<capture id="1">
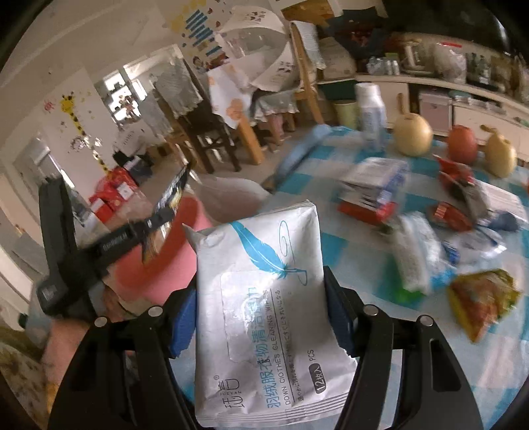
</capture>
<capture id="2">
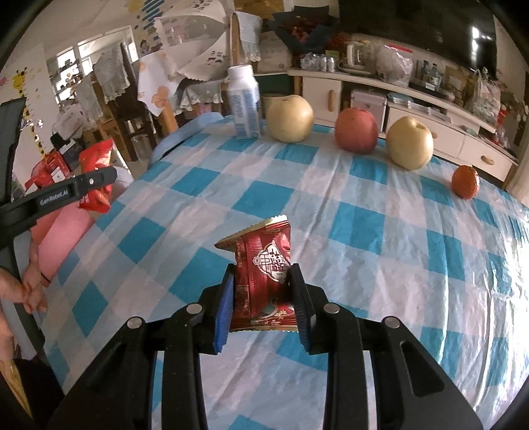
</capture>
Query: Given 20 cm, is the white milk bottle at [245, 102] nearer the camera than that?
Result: no
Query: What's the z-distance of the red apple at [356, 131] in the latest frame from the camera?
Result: approximately 25 cm
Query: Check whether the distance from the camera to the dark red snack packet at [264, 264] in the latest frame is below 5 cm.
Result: no
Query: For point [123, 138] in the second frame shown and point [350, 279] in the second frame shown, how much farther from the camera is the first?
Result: approximately 108 cm
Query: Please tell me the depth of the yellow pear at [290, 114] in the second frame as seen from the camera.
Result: approximately 28 cm
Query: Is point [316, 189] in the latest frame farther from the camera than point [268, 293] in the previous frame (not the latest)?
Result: yes
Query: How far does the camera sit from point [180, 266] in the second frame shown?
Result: approximately 18 cm
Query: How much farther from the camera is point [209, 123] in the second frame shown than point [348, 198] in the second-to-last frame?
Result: 20 cm
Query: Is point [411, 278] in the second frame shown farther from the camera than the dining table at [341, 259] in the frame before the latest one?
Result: no
